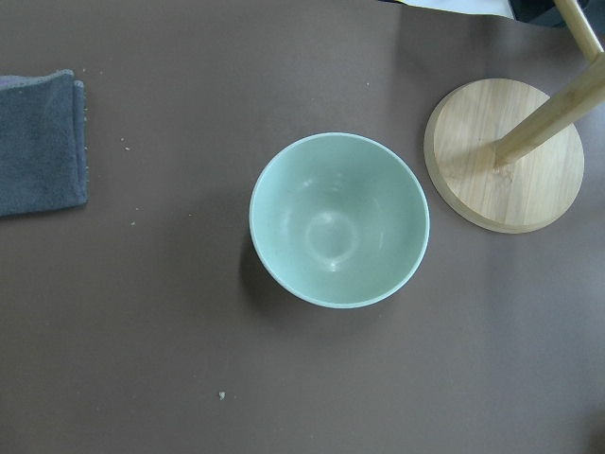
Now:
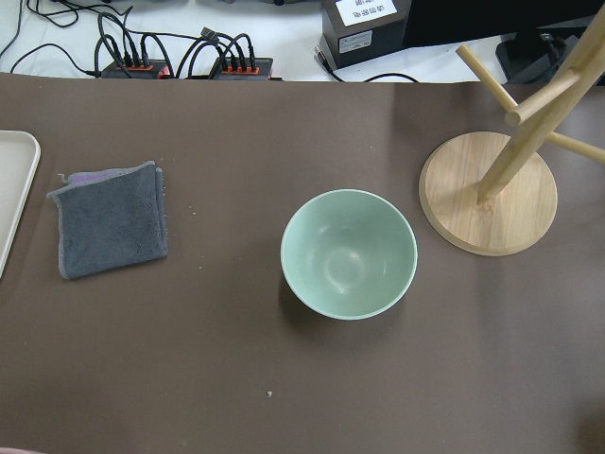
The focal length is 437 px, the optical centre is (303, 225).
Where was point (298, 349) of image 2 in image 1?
[262, 338]
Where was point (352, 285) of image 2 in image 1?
[339, 261]
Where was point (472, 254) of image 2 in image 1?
[482, 229]
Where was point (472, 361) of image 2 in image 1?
[475, 360]
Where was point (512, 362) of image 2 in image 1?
[522, 363]
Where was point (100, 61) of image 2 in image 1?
out of view
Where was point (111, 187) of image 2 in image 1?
[6, 102]
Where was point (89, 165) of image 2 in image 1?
out of view
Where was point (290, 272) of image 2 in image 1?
[260, 239]
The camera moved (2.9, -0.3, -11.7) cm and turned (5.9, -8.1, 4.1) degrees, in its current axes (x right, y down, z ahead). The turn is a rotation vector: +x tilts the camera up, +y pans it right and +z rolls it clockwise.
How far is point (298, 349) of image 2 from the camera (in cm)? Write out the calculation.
Match in image 1: (262, 338)
Lens distortion: small
Without the rotation = (262, 338) rotated by (-5.9, 8.1, -4.1) degrees = (334, 388)
Shift in y = 388 − 349 = 39 px
Pixels from centre = 388 − 225 = 163 px
Depth = (focal length × move down − pixels from centre × move ahead) ÷ shift = (437 × (-0.3) − 163 × (-11.7)) ÷ 39 = (-131.1 − (-1907.1)) ÷ 39 = 1776 ÷ 39 = 45.5 cm
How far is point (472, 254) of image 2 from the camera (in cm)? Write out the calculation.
Match in image 1: (482, 229)
Lens distortion: small
Without the rotation = (482, 229) rotated by (-5.9, 8.1, -4.1) degrees = (562, 260)
Shift in x = 562 − 472 = 90 px
Pixels from centre = 562 − 303 = 259 px
Depth = (focal length × move right − pixels from centre × move ahead) ÷ shift = (437 × 2.9 − 259 × (-11.7)) ÷ 90 = (1267.3 − (-3030.3)) ÷ 90 = 4297.6 ÷ 90 = 47.8 cm
